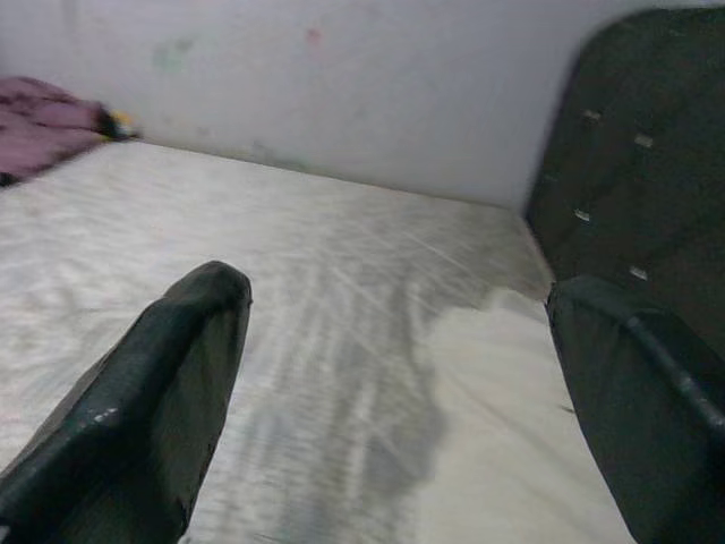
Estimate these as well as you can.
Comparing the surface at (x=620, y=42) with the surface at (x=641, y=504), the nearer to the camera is the surface at (x=641, y=504).
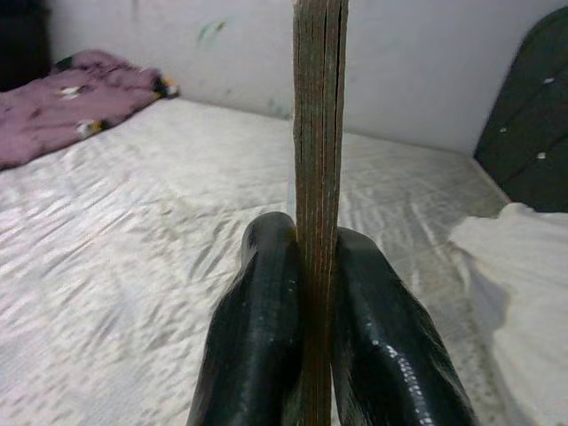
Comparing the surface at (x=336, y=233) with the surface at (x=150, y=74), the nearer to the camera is the surface at (x=336, y=233).
